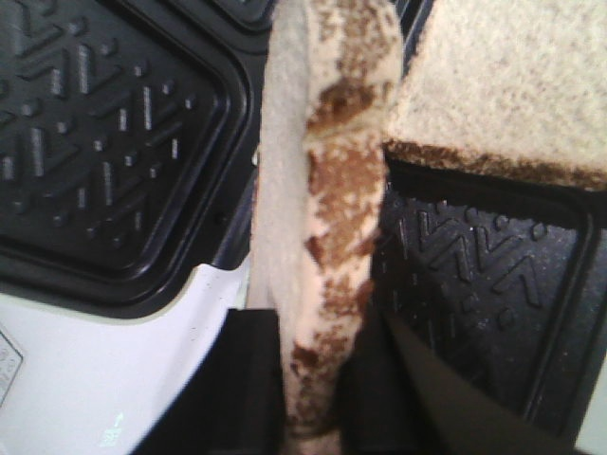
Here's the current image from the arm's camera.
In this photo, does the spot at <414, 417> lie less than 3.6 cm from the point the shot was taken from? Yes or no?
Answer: no
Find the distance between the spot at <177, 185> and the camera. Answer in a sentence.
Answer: The camera's distance to the spot at <177, 185> comes out to 20.6 cm.
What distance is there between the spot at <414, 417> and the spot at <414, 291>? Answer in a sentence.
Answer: The straight-line distance between the spot at <414, 417> and the spot at <414, 291> is 11.4 cm.
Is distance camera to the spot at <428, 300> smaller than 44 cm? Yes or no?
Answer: yes
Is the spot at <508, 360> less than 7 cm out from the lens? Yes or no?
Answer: no
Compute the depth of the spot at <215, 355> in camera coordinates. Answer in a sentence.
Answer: Measured from the camera, the spot at <215, 355> is 9.0 cm away.
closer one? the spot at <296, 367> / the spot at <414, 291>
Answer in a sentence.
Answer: Between the spot at <414, 291> and the spot at <296, 367>, the nearer to the camera turns out to be the spot at <296, 367>.
